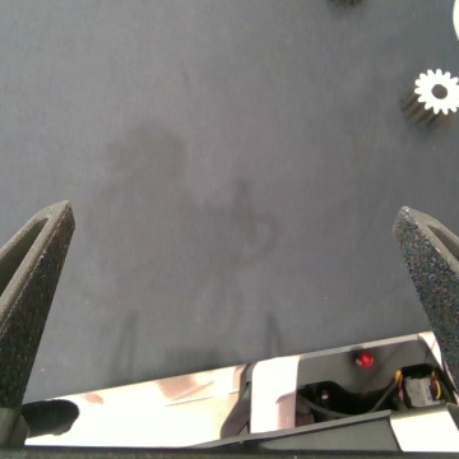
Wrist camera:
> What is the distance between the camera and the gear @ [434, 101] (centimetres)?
Around 34 cm
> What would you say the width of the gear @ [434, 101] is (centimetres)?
Around 4 cm
